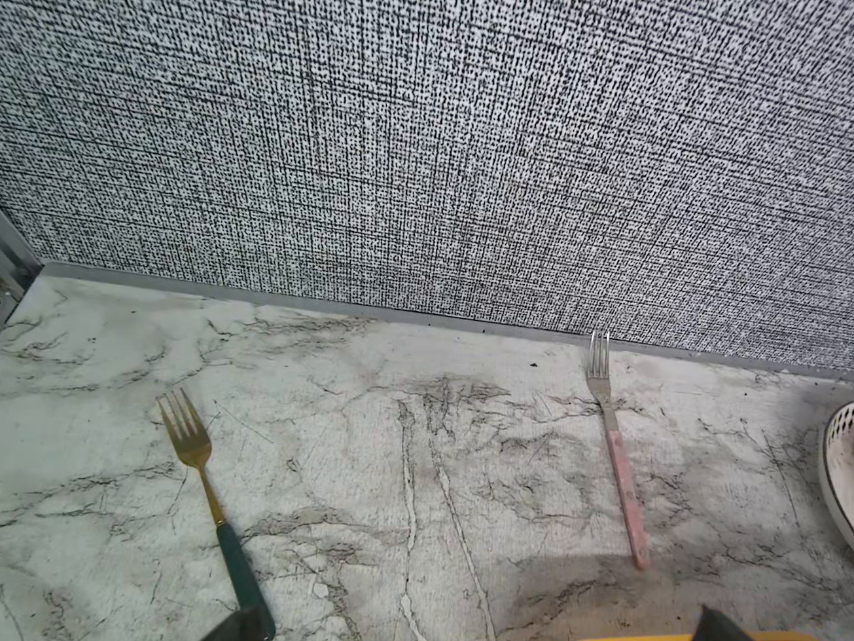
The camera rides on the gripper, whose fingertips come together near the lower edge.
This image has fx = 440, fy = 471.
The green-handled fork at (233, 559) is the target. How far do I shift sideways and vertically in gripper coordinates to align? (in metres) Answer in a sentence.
You'd move 0.163m left and 0.152m down.
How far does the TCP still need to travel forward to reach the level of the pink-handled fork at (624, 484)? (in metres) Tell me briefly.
Approx. 0.247m.
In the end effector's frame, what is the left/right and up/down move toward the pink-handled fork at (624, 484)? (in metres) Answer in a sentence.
Go 0.139m right and 0.164m down.
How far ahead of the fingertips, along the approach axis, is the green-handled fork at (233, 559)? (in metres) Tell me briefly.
0.157m forward.
